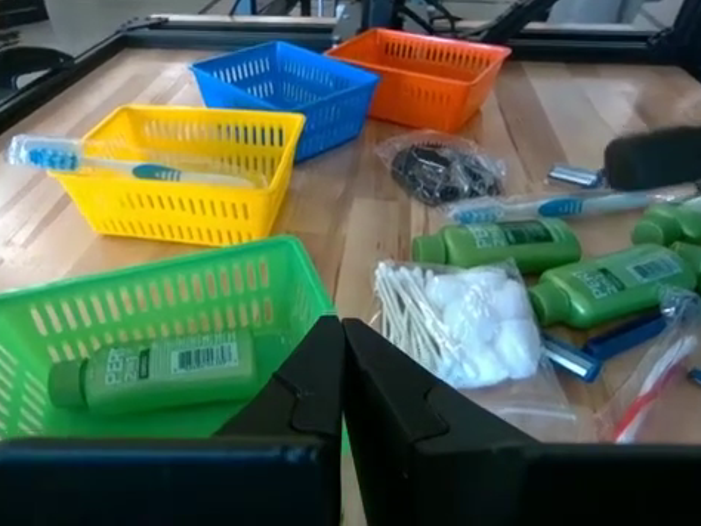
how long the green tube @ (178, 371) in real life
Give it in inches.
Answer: 3.8 in
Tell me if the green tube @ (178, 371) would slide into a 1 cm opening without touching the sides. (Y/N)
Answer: N
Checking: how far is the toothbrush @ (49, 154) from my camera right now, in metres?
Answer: 0.296 m
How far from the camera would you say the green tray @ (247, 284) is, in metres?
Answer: 0.254 m
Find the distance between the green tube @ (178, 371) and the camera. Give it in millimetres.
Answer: 223 mm
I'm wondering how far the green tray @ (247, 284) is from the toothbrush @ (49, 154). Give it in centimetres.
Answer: 15.6 cm
